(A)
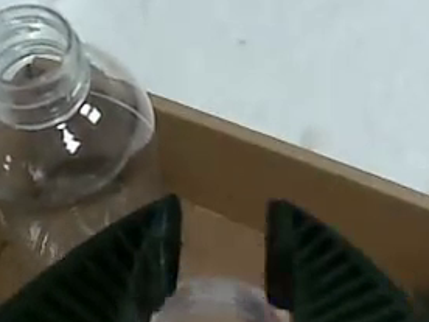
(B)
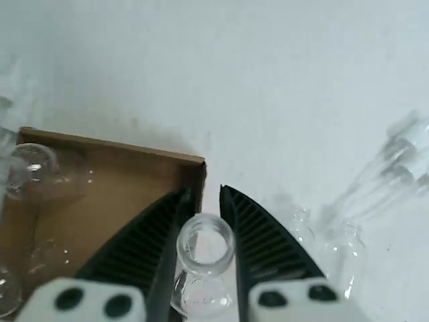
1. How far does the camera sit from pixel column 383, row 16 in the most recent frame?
approximately 323mm
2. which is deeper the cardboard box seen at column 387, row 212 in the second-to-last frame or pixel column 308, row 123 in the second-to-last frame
pixel column 308, row 123 in the second-to-last frame
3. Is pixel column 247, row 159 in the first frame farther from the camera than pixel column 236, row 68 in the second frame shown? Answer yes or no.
no
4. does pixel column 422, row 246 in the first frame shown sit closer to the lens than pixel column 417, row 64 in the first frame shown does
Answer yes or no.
yes
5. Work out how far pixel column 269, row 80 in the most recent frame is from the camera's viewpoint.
approximately 312mm
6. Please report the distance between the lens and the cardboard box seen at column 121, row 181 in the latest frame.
approximately 294mm
